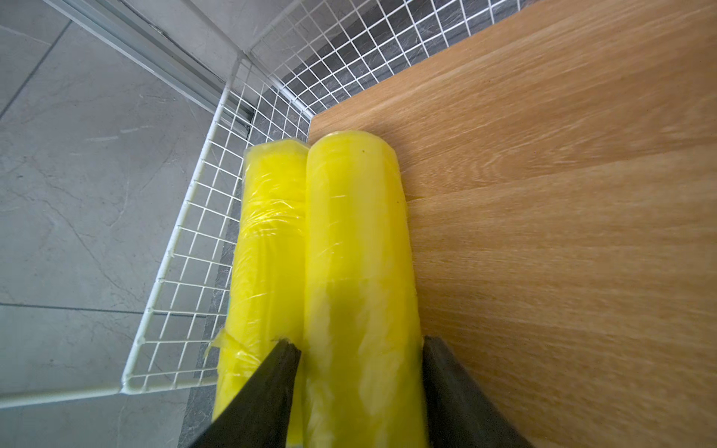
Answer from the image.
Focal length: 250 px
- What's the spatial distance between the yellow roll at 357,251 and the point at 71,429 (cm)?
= 32.1
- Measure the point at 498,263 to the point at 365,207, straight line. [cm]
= 5.9
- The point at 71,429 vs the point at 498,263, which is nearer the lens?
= point at 498,263
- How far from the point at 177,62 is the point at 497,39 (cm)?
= 39.7
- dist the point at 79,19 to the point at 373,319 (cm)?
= 44.1
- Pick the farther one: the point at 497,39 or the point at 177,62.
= point at 177,62
